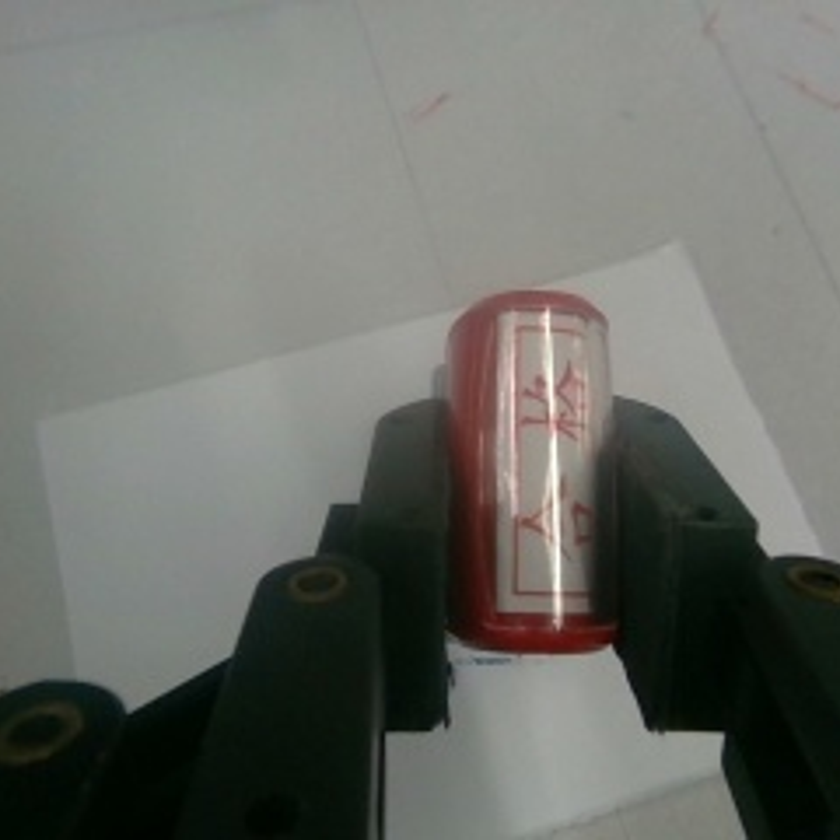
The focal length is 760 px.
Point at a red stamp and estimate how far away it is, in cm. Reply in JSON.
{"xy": [530, 470], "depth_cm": 9.1}
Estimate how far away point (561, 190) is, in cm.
18.5
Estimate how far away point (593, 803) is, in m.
0.142
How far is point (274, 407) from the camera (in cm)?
16.2
